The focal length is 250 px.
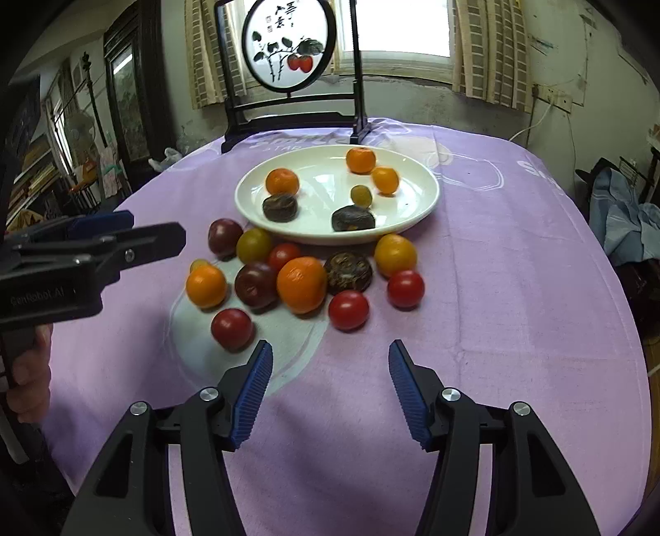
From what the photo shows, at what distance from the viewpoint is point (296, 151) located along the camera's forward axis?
37.5 centimetres

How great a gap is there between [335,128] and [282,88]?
0.170 m

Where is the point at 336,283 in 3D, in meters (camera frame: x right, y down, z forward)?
(0.004, 0.003, 0.203)

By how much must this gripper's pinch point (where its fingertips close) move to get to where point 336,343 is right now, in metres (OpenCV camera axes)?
(0.002, 0.009, 0.053)

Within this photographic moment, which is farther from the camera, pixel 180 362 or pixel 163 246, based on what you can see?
pixel 180 362

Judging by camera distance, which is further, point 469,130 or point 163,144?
point 163,144

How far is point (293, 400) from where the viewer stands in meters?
0.154

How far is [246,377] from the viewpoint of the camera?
87 mm

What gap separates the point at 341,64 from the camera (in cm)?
82.7

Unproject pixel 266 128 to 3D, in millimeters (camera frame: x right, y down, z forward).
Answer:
(-167, -393, 555)

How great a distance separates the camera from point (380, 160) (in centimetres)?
36.3

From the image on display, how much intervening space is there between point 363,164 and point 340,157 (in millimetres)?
58

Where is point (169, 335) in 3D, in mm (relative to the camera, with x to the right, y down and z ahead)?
(-147, 50, 194)

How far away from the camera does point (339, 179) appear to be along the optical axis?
35.1cm

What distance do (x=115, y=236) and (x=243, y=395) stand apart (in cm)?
8.8

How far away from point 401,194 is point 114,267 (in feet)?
1.028

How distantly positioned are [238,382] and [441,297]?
174 mm

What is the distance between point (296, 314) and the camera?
20.3 centimetres

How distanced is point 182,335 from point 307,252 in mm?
142

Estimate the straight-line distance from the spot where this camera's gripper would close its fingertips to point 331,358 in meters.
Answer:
0.049

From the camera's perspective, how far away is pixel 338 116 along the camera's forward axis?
0.492m

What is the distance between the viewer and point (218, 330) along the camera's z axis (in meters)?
0.170

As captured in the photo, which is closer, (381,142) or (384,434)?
(384,434)

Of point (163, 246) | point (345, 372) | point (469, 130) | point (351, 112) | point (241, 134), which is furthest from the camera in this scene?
point (351, 112)

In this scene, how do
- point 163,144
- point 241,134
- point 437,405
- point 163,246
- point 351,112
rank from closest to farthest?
point 437,405
point 163,246
point 241,134
point 351,112
point 163,144

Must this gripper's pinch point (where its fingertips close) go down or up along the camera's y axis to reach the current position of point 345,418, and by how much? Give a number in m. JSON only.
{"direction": "down", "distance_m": 0.050}

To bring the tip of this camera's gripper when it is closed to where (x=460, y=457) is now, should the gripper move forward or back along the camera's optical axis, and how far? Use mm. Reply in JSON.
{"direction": "back", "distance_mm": 82}
